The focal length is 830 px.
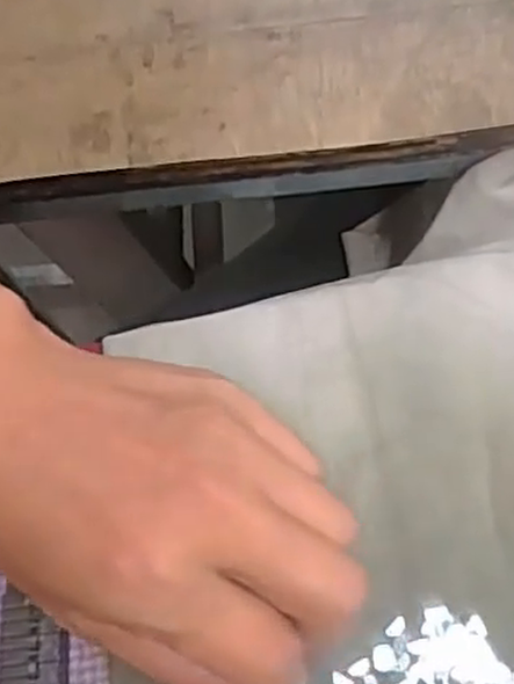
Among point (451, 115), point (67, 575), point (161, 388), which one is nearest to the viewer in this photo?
point (67, 575)

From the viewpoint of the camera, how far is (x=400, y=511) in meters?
0.26

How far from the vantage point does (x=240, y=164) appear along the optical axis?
29.0cm

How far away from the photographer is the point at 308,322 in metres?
0.30

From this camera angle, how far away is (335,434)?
0.27 m

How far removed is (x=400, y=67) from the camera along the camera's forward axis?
292 millimetres

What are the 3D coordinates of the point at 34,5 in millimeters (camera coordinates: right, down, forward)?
(-85, -130, 324)

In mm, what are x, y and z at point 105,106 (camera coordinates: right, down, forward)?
(-54, -85, 302)

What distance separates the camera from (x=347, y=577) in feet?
0.67

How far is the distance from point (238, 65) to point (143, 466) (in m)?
0.17

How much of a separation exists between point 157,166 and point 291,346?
7.8 cm

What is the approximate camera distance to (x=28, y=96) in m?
0.31

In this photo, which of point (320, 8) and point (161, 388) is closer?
point (161, 388)

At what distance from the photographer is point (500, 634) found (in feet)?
0.80

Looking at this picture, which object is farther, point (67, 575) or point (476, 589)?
point (476, 589)

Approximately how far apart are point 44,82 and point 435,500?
0.20 m

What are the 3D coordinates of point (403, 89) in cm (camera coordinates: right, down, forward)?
(5.2, -8.9, 28.8)

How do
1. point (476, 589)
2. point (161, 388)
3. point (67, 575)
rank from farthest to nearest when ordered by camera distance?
1. point (476, 589)
2. point (161, 388)
3. point (67, 575)

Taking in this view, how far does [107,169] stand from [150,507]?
142 mm

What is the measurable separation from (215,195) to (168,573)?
199 millimetres

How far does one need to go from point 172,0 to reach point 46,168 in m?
0.08

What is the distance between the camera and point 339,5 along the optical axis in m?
0.30

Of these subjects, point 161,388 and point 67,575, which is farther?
point 161,388
